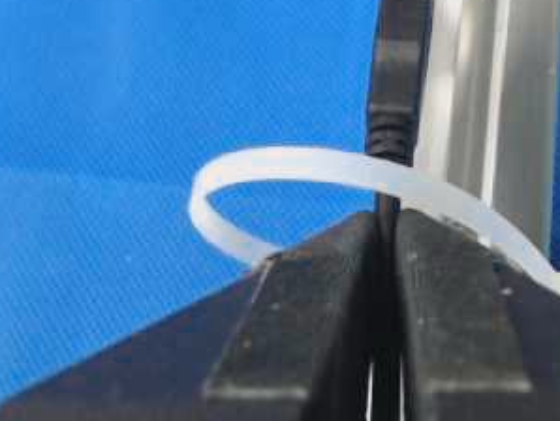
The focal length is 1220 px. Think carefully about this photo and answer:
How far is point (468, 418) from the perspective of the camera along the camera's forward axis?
0.290ft

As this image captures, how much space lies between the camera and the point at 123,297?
0.239 m

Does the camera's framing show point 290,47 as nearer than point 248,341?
No

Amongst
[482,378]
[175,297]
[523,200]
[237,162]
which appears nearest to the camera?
[482,378]

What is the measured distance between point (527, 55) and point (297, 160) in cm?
8.0

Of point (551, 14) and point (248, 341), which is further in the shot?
point (551, 14)

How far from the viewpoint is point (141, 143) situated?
252 mm

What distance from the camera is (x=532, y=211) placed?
20.8 centimetres

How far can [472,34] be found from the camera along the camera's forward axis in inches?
8.91

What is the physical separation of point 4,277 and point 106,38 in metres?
0.056

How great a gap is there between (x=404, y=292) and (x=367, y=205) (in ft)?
0.404

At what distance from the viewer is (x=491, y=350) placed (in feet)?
0.332

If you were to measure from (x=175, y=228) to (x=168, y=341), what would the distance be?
0.138m

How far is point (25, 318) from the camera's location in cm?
23.9

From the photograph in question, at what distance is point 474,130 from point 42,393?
0.451ft

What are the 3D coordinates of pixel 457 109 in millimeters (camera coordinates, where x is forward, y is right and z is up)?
(220, 32, 18)

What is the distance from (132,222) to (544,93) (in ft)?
0.279

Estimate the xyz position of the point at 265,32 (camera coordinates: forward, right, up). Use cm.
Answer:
(26.1, -0.3, 3.8)

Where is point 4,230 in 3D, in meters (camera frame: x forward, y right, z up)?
(0.247, -0.054, -0.004)

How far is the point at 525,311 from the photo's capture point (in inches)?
4.25

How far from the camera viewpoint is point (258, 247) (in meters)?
0.191

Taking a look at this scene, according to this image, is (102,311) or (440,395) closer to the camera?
(440,395)

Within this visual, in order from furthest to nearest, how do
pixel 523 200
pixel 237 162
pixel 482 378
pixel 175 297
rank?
pixel 175 297, pixel 523 200, pixel 237 162, pixel 482 378
